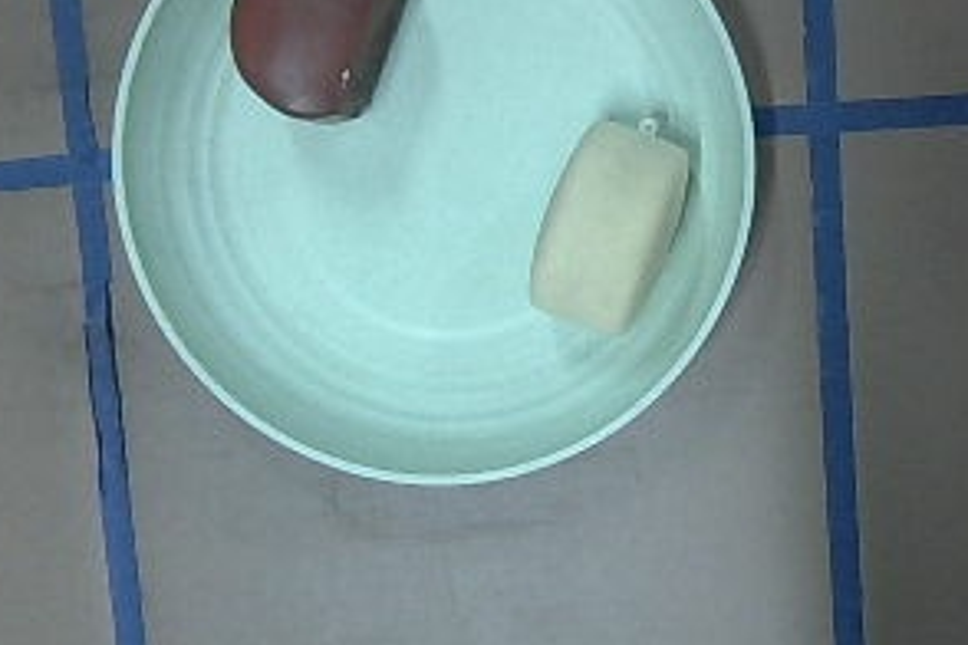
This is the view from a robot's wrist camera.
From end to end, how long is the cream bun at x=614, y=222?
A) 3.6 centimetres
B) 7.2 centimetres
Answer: B
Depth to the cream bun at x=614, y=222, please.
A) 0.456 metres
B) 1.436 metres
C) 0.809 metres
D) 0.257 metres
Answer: A
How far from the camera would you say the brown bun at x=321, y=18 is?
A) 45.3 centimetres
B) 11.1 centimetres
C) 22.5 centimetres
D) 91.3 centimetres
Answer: A
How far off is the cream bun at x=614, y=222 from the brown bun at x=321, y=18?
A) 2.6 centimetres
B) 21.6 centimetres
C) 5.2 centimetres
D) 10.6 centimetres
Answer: D
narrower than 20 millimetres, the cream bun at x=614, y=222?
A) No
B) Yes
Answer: A
